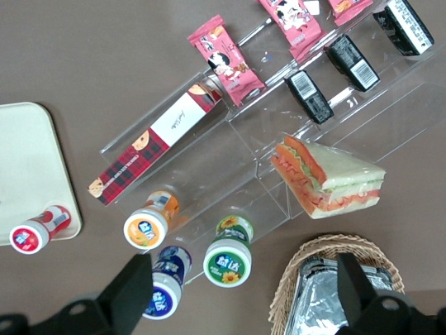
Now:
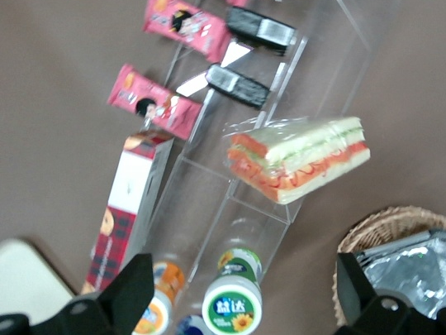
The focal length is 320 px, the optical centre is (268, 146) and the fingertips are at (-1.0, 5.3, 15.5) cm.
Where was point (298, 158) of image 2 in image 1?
[340, 191]
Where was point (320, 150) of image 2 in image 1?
[353, 190]
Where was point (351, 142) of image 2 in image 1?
[372, 189]
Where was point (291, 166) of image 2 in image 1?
[334, 195]
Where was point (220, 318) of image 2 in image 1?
[216, 268]
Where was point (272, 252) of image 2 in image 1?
[263, 232]
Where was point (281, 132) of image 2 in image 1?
[335, 162]
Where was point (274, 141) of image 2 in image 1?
[330, 169]
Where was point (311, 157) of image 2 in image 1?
[347, 193]
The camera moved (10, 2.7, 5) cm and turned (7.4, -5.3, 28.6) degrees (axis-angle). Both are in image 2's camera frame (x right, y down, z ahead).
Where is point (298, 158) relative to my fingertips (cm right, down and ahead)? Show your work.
Same point in image 1: (340, 191)
Lens distortion: small
With the camera's turn undone = (340, 191) rotated by (-7.4, 5.3, -28.6) degrees = (396, 184)
Parallax in x = 396 − 298 = 98 px
Pixels from centre = 396 − 268 = 128 px
Depth = (focal length × move right − pixels from centre × move ahead) / parallax = (320 × 10 − 128 × 5) / 98 = (3200 − 640) / 98 = 2560 / 98 = 26.1 cm
Right of the camera = (x − centre x) × depth / focal length = (298 − 268) × 26.1 / 320 = 2.4 cm
Down from the camera = (y − centre y) × depth / focal length = (158 − 146) × 26.1 / 320 = 1.0 cm
Offset = (right, down, depth) − fingertips = (2.4, 1.0, 26.1) − (-1.0, 5.3, 15.5) = (3.4, -4.3, 10.6) cm
Between the fingers? no
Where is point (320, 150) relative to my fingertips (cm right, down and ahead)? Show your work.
Same point in image 1: (353, 190)
Lens distortion: small
With the camera's turn undone = (353, 190) rotated by (-7.4, 5.3, -28.6) degrees = (408, 177)
Parallax in x = 408 − 320 = 88 px
Pixels from centre = 408 − 268 = 140 px
Depth = (focal length × move right − pixels from centre × move ahead) / parallax = (320 × 10 − 140 × 5) / 88 = (3200 − 700) / 88 = 2500 / 88 = 28.4 cm
Right of the camera = (x − centre x) × depth / focal length = (320 − 268) × 28.4 / 320 = 4.6 cm
Down from the camera = (y − centre y) × depth / focal length = (150 − 146) × 28.4 / 320 = 0.4 cm
Offset = (right, down, depth) − fingertips = (4.6, 0.4, 28.4) − (-1.0, 5.3, 15.5) = (5.6, -4.9, 12.9) cm
Between the fingers? no
